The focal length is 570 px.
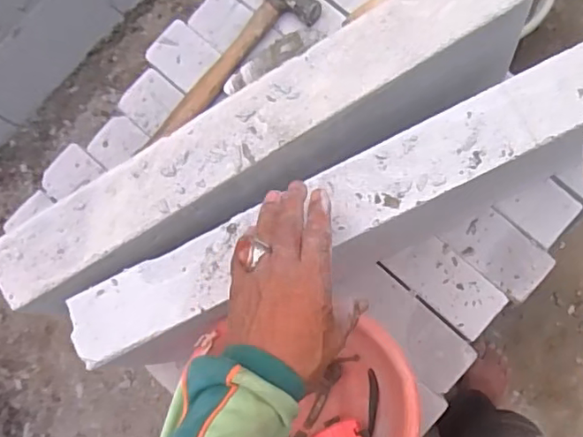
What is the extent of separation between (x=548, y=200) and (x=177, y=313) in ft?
1.534

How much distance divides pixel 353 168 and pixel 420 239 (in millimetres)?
207

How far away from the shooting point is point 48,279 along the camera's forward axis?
577mm

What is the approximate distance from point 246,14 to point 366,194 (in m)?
0.408

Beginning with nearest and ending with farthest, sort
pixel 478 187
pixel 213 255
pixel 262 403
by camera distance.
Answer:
pixel 262 403
pixel 213 255
pixel 478 187

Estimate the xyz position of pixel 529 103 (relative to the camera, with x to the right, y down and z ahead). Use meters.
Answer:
(0.226, -0.107, 0.521)

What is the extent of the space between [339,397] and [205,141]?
0.346m

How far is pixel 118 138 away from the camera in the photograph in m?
0.817

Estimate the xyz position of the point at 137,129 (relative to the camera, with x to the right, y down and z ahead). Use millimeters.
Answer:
(-201, -115, 817)

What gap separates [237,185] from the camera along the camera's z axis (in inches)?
23.09

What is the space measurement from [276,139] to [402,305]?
0.280m

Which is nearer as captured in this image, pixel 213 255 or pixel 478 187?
pixel 213 255

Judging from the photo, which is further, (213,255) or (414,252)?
(414,252)

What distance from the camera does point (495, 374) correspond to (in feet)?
3.843

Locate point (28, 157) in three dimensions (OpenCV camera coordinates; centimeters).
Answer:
(-62.0, -13.6, 148.6)

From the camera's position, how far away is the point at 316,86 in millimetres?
567

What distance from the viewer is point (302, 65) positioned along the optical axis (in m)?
0.575

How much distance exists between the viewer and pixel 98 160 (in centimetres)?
81.7

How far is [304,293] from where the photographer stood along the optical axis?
42.4cm

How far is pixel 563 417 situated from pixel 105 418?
1053 mm

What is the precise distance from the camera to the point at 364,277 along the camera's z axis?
717 mm

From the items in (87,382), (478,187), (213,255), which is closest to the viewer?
(213,255)

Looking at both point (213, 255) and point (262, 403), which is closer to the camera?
point (262, 403)
